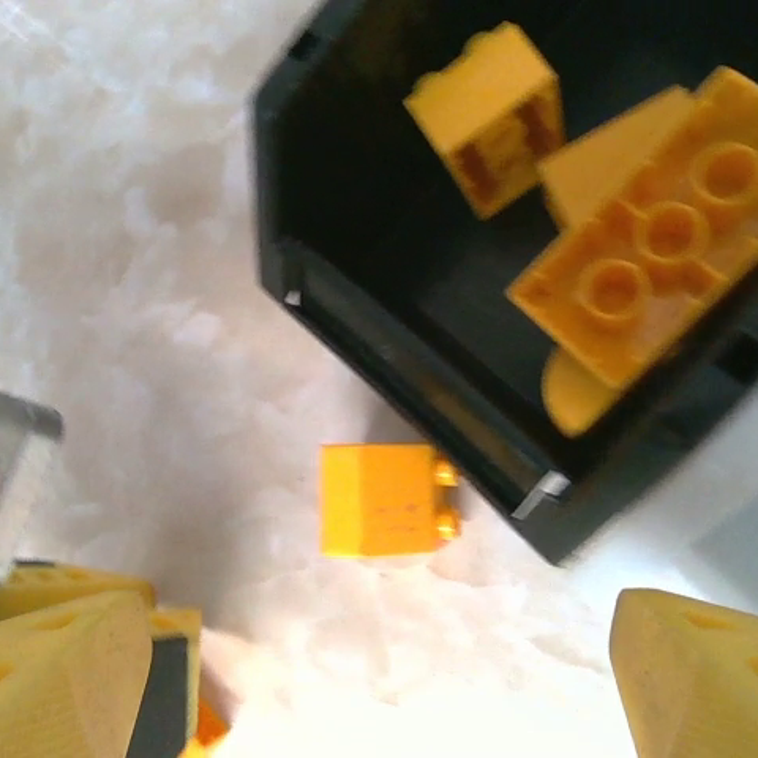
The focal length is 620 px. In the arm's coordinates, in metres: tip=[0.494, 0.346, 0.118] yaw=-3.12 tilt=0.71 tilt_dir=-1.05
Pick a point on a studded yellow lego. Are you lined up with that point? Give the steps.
Studded yellow lego: pixel (487, 111)
Going straight down, the gripper lands at: (508, 553)
Error right in the image ~ 0.009 m, after correcting for the viewing angle (in raw pixels, the point is left of the landing spot)
Error up in the image ~ 0.112 m
Image right, in the arm's axes = (cos(yaw), sin(yaw)) = (cos(-3.12), sin(-3.12)) = (-1.000, -0.022)
Image up, in the arm's axes = (-sin(yaw), cos(yaw)) = (0.022, -1.000)
Move = error right * image right + error up * image up = 0.009 * (-1.000, -0.022) + 0.112 * (0.022, -1.000) = (-0.007, -0.112) m
Target = tip + move = (0.494, 0.346) + (-0.007, -0.112) = (0.487, 0.234) m
Length of the move = sqrt((-0.007)**2 + (-0.112)**2) = 0.112 m
Lined up (within 0.02 m)? 0.112 >= 0.02, so no
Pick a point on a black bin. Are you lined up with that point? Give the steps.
Black bin: pixel (378, 256)
Going straight down, the gripper lands at: (508, 553)
Error right in the image ~ -0.038 m
Error up in the image ~ 0.097 m
Image right, in the arm's axes = (cos(yaw), sin(yaw)) = (cos(-3.12), sin(-3.12)) = (-1.000, -0.022)
Image up, in the arm's axes = (-sin(yaw), cos(yaw)) = (0.022, -1.000)
Move = error right * image right + error up * image up = -0.038 * (-1.000, -0.022) + 0.097 * (0.022, -1.000) = (0.040, -0.096) m
Target = tip + move = (0.494, 0.346) + (0.040, -0.096) = (0.534, 0.250) m
Length of the move = sqrt(0.040**2 + (-0.096)**2) = 0.104 m
Lined up (within 0.02 m)? 0.104 >= 0.02, so no
